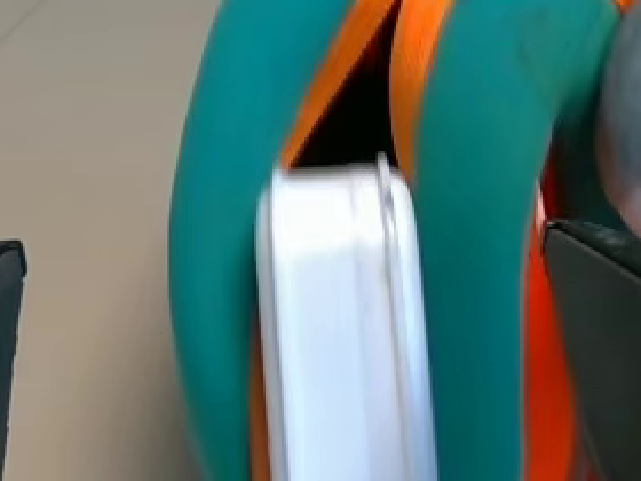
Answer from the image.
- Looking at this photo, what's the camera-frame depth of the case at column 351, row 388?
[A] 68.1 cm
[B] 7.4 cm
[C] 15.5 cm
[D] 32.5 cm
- C
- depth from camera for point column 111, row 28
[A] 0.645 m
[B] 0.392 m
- A
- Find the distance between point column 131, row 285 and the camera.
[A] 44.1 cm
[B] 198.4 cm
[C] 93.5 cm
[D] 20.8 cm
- A
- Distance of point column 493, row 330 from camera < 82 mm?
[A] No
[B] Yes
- A
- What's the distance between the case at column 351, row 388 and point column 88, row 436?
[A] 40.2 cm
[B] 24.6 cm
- B
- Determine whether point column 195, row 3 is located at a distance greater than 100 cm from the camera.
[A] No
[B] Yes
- A
